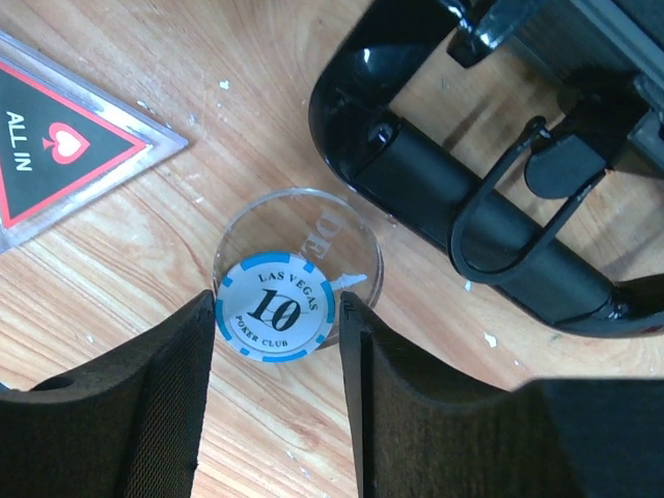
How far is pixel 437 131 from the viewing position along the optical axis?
147mm

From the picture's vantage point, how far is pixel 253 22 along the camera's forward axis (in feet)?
0.426

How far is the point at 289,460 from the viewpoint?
185 mm

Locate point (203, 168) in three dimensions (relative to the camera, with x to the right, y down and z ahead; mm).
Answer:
(-42, -26, 142)

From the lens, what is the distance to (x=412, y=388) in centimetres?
7.1

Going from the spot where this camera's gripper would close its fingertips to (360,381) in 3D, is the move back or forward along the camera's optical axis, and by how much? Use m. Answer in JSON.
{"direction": "back", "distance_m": 0.045}

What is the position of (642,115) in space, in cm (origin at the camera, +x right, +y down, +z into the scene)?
(6.6, -2.8, 10.0)

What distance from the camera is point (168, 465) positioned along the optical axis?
0.299 feet

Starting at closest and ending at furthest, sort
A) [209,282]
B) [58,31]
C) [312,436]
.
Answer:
[58,31]
[209,282]
[312,436]

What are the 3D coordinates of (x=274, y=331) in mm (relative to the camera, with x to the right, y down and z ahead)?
(-19, 27, 146)

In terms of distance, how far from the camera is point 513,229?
0.445 feet

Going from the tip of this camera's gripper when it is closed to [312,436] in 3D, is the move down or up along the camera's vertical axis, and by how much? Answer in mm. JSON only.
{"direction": "down", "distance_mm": 58}

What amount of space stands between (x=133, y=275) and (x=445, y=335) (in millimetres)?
117

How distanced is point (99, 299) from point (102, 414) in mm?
106

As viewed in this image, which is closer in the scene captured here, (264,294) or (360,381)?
(360,381)

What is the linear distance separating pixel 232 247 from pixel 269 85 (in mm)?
54

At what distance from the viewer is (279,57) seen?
13.4 centimetres

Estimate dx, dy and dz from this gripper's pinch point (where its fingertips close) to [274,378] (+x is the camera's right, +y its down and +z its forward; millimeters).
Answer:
(-5, 31, 23)

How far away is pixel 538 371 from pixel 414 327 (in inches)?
2.25

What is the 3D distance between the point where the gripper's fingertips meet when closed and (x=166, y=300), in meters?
0.042

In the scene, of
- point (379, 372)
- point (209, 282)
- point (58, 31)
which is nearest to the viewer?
point (379, 372)

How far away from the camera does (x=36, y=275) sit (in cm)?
14.7

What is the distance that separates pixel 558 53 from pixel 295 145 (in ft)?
0.247

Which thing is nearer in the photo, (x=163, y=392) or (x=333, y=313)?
(x=163, y=392)

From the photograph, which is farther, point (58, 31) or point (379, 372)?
point (58, 31)

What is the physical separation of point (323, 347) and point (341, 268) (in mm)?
31

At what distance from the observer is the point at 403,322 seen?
168 millimetres
